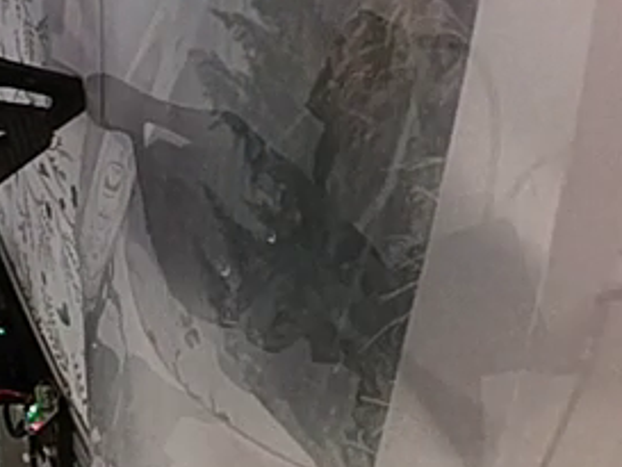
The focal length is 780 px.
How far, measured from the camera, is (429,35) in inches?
5.52

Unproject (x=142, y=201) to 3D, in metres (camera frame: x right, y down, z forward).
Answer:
(-0.062, -0.011, 0.280)

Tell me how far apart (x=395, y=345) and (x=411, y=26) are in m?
0.067

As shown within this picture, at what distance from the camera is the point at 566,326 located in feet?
0.406

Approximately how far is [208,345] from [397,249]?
0.368 ft

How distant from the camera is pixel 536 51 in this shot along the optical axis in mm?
120

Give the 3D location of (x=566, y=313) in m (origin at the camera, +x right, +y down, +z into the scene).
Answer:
(0.042, 0.014, 0.123)

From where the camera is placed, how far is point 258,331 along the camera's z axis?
22.1cm

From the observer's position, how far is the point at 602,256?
0.380ft

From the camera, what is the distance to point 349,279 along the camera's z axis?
0.579 feet

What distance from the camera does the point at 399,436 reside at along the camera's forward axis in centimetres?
17.0

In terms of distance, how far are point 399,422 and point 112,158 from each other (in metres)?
0.177

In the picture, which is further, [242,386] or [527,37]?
[242,386]

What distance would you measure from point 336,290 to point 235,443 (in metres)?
0.095

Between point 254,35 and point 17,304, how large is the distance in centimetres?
39.8

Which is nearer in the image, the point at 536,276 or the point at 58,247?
the point at 536,276

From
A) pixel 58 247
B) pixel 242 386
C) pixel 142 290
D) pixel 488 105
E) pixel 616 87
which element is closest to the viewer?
pixel 616 87

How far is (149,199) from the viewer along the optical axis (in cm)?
27.4

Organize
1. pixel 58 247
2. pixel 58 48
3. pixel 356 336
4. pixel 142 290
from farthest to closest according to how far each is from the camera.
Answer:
pixel 58 247 > pixel 58 48 > pixel 142 290 > pixel 356 336

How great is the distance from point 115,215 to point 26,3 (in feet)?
0.544

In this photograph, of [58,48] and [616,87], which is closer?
[616,87]

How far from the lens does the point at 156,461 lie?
328 millimetres

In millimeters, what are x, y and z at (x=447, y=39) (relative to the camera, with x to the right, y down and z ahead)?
(25, -35, 137)
